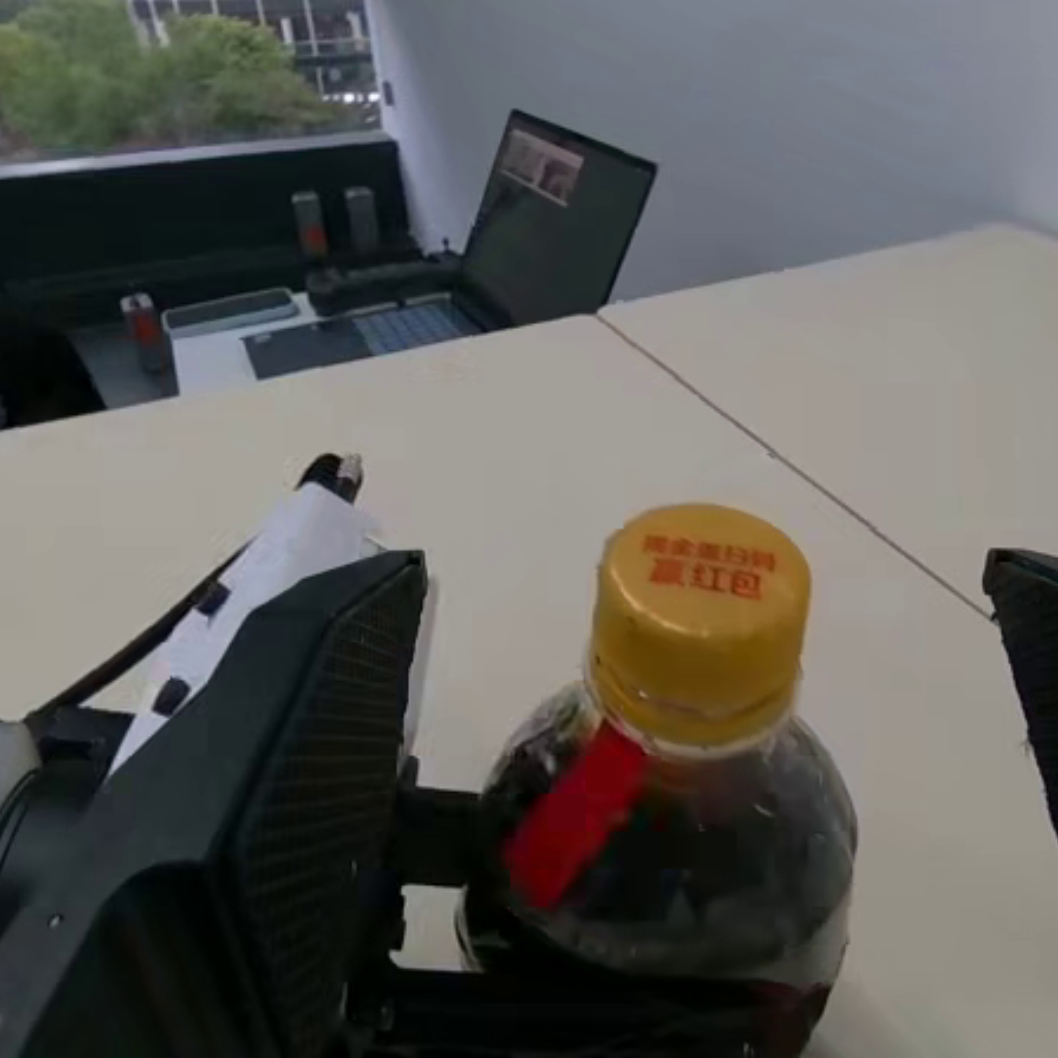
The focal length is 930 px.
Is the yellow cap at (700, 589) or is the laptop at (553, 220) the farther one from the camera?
the laptop
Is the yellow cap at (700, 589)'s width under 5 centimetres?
yes
